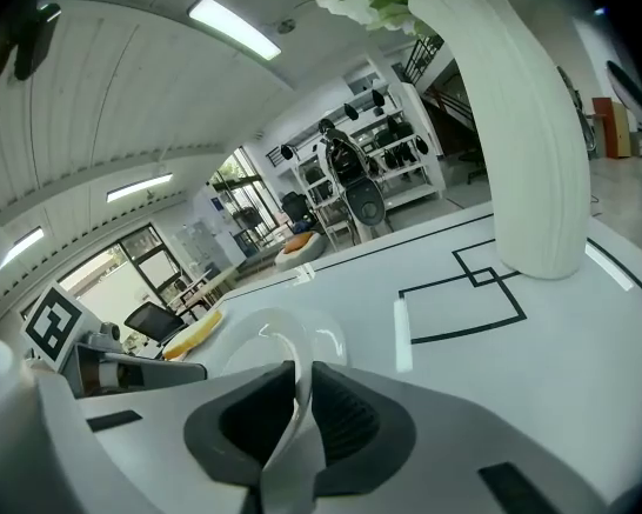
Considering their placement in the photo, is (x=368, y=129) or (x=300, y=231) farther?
(x=300, y=231)

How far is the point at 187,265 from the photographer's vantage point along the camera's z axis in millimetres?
3549

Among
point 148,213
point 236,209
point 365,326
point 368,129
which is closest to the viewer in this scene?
point 365,326

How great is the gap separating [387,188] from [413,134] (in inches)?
57.37

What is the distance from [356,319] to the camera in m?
0.172

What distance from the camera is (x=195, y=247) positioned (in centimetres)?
364.2

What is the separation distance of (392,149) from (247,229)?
4289 mm

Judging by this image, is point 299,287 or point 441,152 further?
point 441,152

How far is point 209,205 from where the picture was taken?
4378 mm

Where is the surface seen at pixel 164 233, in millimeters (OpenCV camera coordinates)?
(-3697, -664, 3311)

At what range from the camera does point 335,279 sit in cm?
26.6

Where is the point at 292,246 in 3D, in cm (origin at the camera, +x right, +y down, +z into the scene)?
(-48.6, -18.4, 298.4)

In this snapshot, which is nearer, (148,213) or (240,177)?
(148,213)

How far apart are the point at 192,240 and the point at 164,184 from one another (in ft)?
4.725

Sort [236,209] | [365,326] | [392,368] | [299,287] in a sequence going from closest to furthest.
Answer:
1. [392,368]
2. [365,326]
3. [299,287]
4. [236,209]

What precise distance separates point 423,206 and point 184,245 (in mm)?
4823

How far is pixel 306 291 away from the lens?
27.9 cm

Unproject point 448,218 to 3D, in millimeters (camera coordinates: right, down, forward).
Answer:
(203, -65, 254)

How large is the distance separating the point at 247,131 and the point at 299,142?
1241mm

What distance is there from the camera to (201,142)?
2711 millimetres

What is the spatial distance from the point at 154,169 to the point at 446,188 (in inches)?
199.56

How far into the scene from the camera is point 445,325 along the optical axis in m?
0.118

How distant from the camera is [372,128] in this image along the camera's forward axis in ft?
8.099
